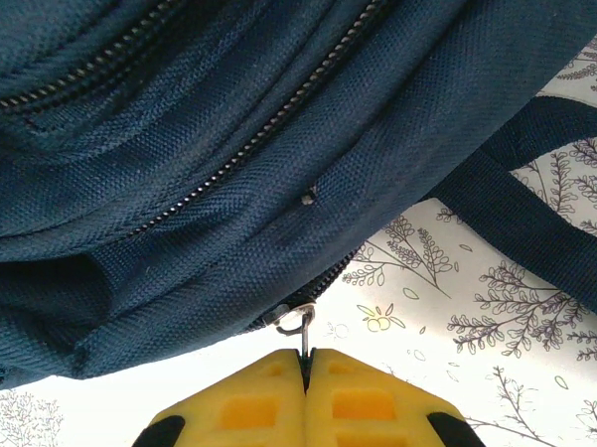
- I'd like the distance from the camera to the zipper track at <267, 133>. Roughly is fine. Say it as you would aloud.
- Eight centimetres
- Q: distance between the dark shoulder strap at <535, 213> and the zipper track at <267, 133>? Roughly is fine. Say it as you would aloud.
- Eleven centimetres
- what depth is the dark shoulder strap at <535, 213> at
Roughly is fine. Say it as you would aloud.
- Fourteen centimetres
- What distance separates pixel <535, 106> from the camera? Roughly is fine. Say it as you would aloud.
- Fourteen centimetres
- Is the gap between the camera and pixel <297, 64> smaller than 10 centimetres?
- Yes
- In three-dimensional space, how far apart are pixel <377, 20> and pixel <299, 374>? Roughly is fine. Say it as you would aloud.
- Seven centimetres
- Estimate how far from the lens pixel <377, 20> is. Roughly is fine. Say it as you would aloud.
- Seven centimetres
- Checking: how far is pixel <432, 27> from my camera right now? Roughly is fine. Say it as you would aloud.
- Seven centimetres
